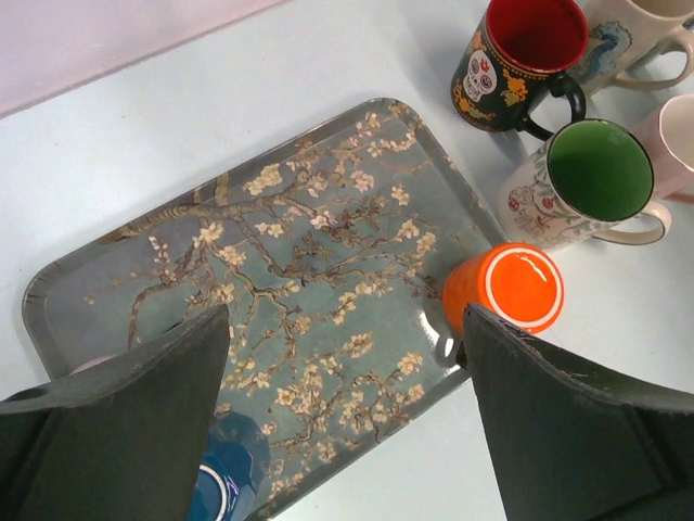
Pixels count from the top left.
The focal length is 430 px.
1. Distance, please: fingertips to the blossom-patterned rectangular tray seen at (329, 241). Tell me briefly.
Something like 29.8 cm.
2. How far is the pink mug seen at (666, 132) from where the picture was taken? Tell me briefly.
The depth is 40.5 cm.
3. how far till the fingertips are even with the white mug seen at (625, 27)
Tell me briefly.
35.5 cm from the fingertips.
4. Going 34 cm along the direction the fingers point: short of the orange mug seen at (512, 279) still? Yes or no?
no
5. Sideways, where's the pink mug seen at (666, 132) compared to the fingertips? Tell me briefly.
30.8 cm right.
6. What's the lateral misalignment of the white mug seen at (625, 27) relative to the jaws? Tell me briefly.
27.1 cm right.
7. Tell me whether the orange mug seen at (512, 279) is left or right of the end effector. Tell me briefly.
It's right for the orange mug seen at (512, 279).
